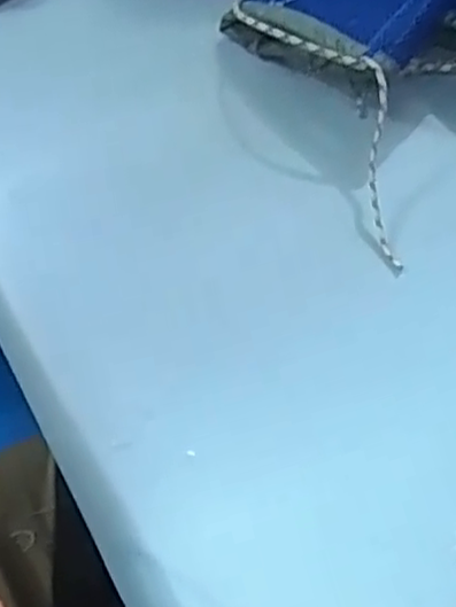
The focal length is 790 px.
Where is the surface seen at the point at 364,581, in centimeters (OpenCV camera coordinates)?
(7.3, 14.8, 41.8)

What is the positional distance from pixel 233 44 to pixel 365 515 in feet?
1.133

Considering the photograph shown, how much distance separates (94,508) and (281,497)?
0.109 meters

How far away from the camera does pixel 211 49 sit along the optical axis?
0.588m

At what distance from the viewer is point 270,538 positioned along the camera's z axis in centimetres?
43.1

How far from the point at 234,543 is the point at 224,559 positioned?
1.0cm

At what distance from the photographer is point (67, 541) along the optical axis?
60.9cm

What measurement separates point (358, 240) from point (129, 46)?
0.234m

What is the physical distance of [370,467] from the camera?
1.462ft

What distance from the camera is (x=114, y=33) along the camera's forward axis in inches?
23.59

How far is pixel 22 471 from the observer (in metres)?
0.598

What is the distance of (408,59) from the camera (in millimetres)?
562

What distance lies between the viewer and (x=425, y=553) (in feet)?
1.392

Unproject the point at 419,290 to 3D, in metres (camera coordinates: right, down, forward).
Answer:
(0.119, -0.008, 0.497)

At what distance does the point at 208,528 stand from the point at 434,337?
0.177 m

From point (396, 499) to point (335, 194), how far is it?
20.4cm

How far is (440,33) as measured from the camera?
559 mm

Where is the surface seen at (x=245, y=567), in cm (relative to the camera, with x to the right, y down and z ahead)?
(0.9, 14.3, 42.3)
